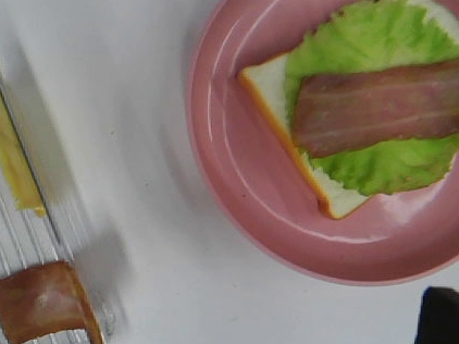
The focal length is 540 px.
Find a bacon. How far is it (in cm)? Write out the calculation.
Location: (441, 99)
Opposite edges: (392, 68), (404, 139)
Size in pixels = √((404 - 392)² + (139 - 68)²) = 72 px
True size ≈ 4.2 cm
Depth = focal length × true size / size in pixels = 540 × 4.2 / 72 = 31.5 cm
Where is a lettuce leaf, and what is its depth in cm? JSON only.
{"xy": [371, 36], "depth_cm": 32.1}
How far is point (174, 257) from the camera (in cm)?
34.1
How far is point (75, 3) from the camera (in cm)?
34.0
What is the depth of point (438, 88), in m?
0.319
